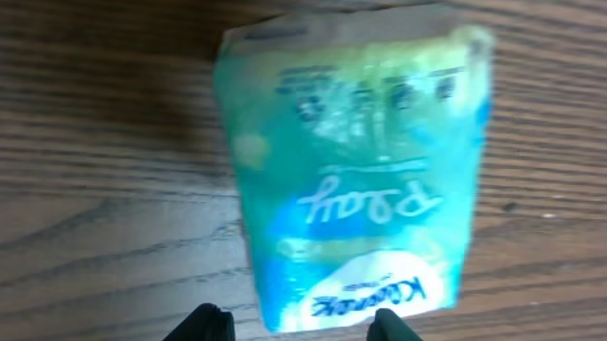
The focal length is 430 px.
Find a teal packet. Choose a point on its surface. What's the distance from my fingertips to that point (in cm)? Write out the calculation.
Where the fingertips would meet: pixel (293, 327), depth ~ 9.5 cm
Teal packet: pixel (353, 91), depth ~ 7.7 cm
Ahead = object depth - fingertip depth = 7.7 - 9.5 = -1.8 cm
Right of the fingertips ~ 1.1 cm
Down from the fingertips ~ -4.9 cm
Total distance = sqrt(ahead**2 + right**2 + down**2) = sqrt((-1.8)**2 + 1.1**2 + (-4.9)**2) = 5.3 cm
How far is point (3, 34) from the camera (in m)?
0.090
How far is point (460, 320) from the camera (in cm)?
15.4
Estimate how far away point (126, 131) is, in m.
0.105
